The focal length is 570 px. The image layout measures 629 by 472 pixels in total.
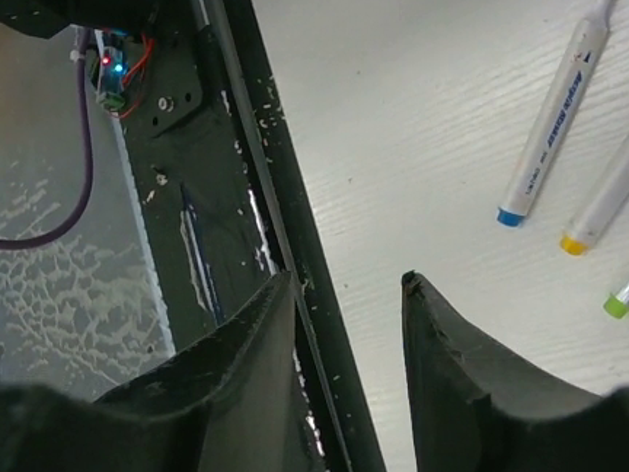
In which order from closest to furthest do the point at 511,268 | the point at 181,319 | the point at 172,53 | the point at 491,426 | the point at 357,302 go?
the point at 491,426 < the point at 511,268 < the point at 357,302 < the point at 172,53 < the point at 181,319

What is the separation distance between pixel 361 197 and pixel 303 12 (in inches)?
4.51

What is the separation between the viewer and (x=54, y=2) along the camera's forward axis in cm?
33.5

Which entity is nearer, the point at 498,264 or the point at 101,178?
the point at 498,264

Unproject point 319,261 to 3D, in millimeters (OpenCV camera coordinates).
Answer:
(4, 15, 347)

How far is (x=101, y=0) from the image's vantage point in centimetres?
35.9

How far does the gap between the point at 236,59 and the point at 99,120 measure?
0.519 feet

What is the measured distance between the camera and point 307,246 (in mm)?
350

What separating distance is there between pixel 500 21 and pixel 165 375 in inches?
9.10

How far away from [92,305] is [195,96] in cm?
22.0

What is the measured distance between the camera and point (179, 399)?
7.2 cm

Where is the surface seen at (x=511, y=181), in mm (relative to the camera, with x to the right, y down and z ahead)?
(89, -25, 250)

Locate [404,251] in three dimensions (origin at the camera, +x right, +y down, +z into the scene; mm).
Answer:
(47, 8, 297)

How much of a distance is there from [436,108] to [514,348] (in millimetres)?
122

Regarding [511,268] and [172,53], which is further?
[172,53]

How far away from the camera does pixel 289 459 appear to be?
0.36 m

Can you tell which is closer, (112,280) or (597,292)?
(597,292)

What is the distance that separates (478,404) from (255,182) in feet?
1.01

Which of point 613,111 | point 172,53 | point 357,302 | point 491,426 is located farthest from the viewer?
point 172,53

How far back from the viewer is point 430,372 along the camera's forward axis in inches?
3.50

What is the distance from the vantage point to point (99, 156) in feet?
1.55

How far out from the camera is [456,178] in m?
0.27

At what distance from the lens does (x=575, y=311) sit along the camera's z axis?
24.2 centimetres
